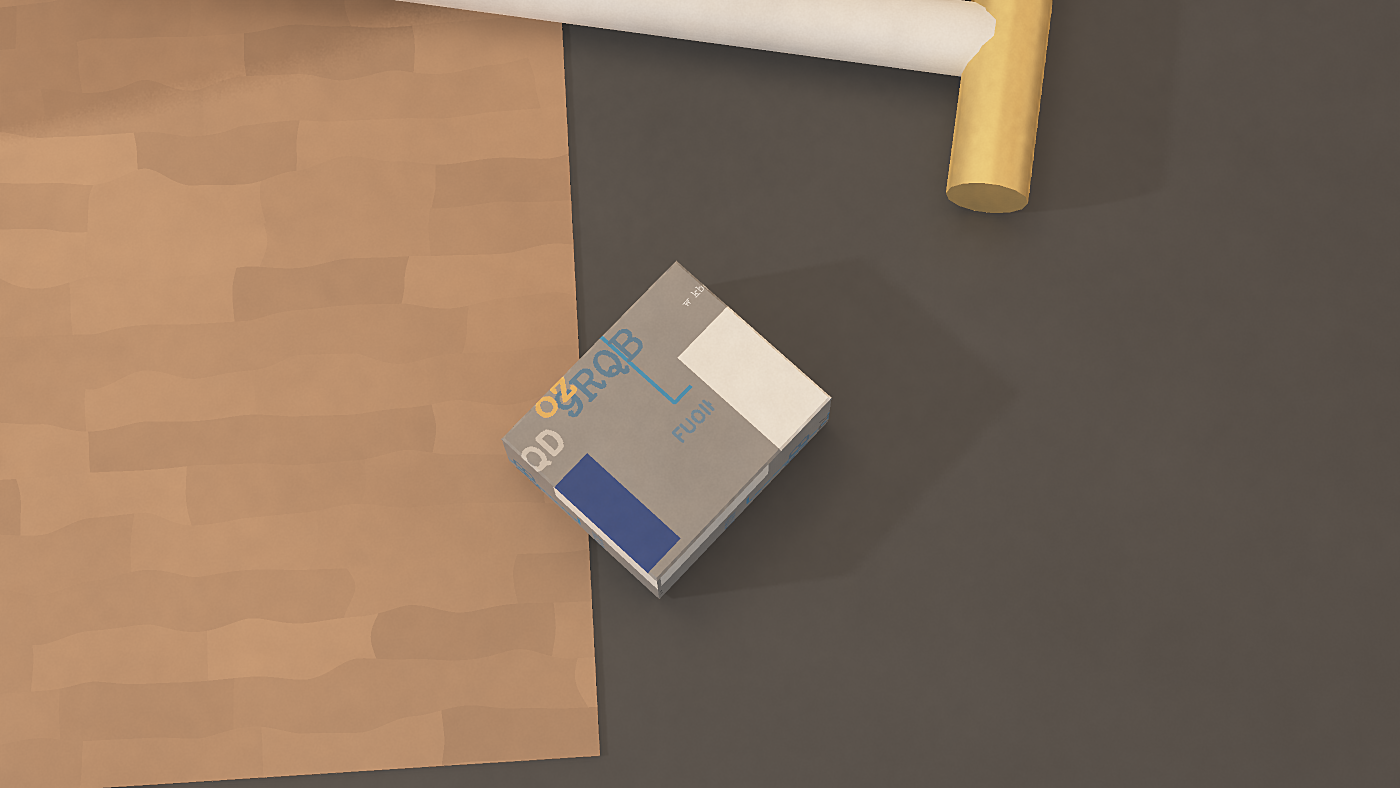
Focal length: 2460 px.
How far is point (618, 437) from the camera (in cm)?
76.9
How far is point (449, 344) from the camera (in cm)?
81.0
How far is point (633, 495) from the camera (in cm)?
76.4
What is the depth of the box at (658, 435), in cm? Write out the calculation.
Physical size ≈ 8.3 cm
Edge pixels: (577, 522), (757, 332)
Size in pixels = √((757 − 577)² + (522 − 332)²) = 262 px
Depth = focal length × physical size / size in pixels = 2460 × 8.3 / 262 = 77.9 cm
